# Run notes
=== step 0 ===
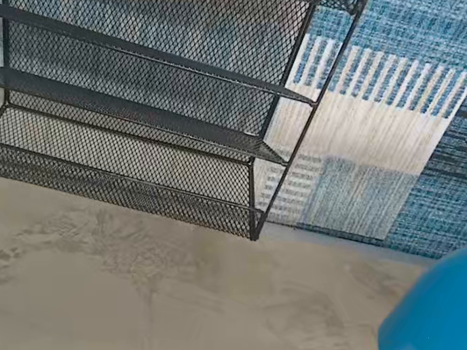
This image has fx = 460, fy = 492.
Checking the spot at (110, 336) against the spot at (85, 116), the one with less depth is the spot at (110, 336).
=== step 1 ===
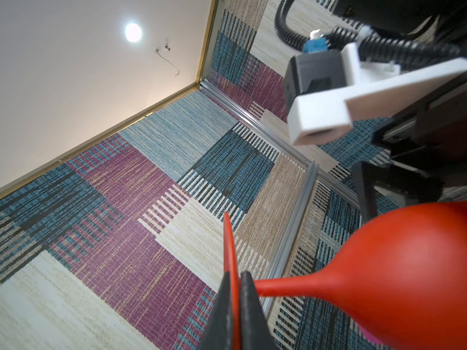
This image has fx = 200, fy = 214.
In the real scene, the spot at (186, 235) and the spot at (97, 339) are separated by 23 centimetres, point to point.
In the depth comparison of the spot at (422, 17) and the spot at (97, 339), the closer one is the spot at (422, 17).
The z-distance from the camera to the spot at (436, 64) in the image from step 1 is 9 centimetres.
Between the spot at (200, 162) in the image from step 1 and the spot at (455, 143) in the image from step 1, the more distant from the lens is the spot at (200, 162) in the image from step 1.
